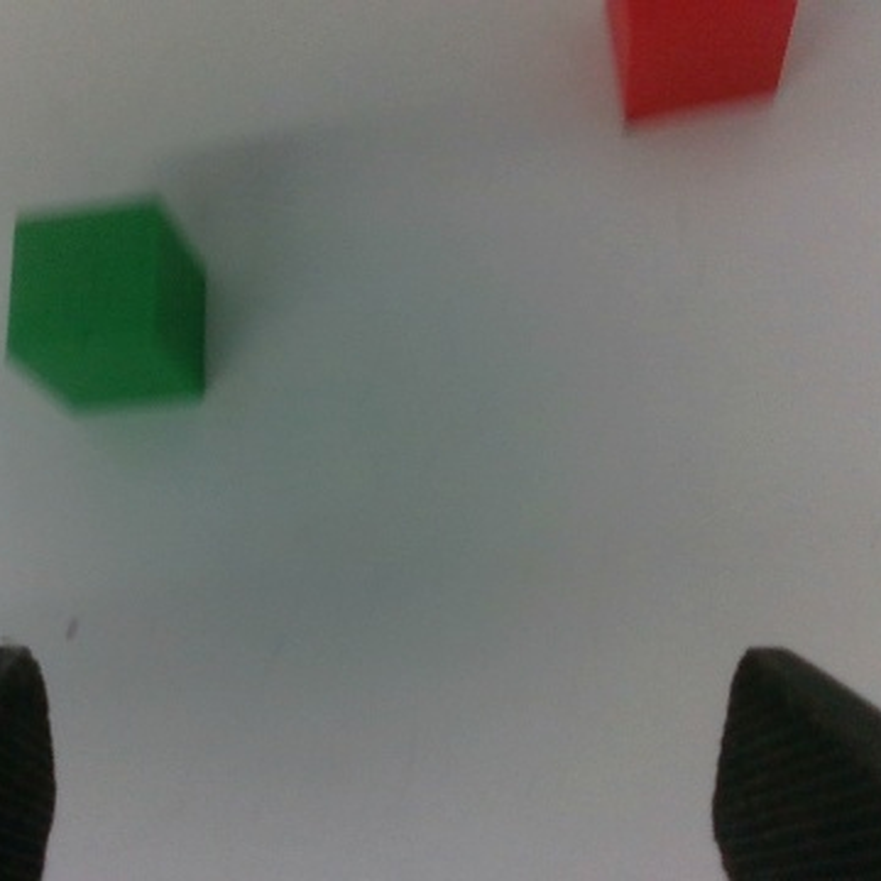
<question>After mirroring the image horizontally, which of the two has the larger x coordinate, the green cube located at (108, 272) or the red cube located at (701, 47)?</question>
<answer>the green cube</answer>
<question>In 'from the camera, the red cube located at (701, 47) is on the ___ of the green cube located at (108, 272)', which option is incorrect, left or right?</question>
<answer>left</answer>
